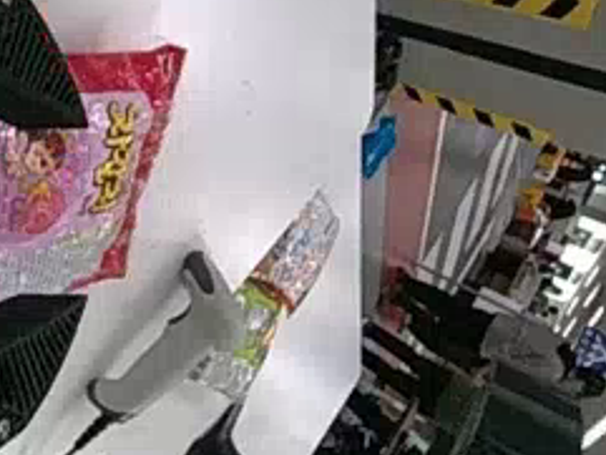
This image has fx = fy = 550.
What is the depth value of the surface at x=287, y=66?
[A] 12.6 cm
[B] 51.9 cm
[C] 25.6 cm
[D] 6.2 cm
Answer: B
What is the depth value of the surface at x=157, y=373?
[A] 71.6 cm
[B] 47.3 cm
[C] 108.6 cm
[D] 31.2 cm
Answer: B
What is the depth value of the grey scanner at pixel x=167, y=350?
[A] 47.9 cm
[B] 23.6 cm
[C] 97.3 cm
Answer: A
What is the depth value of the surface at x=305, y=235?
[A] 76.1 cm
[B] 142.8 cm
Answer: A
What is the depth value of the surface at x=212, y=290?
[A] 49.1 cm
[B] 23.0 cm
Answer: A
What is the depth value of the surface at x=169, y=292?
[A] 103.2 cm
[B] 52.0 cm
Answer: B
